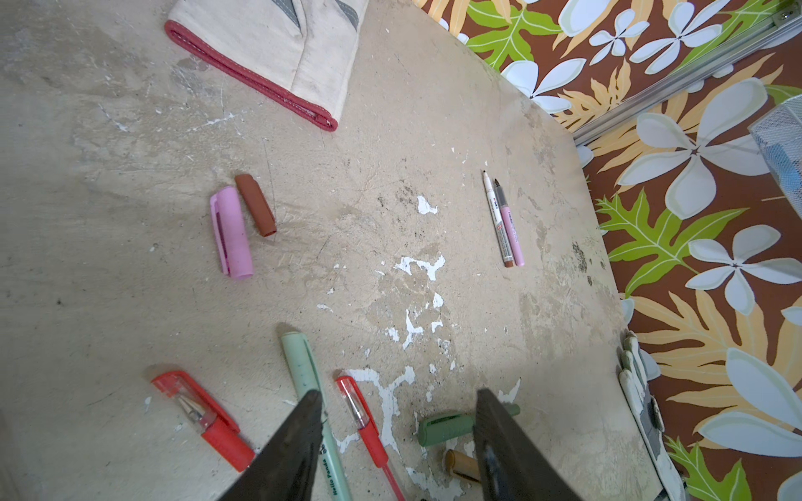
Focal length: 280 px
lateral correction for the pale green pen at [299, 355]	Left.
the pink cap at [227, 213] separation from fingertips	158 mm.
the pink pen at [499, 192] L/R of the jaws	Right.
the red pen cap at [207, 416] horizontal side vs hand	Left.
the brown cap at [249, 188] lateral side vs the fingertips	Left.
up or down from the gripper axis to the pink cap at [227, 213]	Up.
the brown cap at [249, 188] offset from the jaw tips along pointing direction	128 mm.
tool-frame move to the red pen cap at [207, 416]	Left by 104 mm, down by 57 mm, forward by 35 mm.
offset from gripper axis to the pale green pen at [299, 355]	Left by 65 mm, down by 53 mm.
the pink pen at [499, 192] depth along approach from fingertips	334 mm.
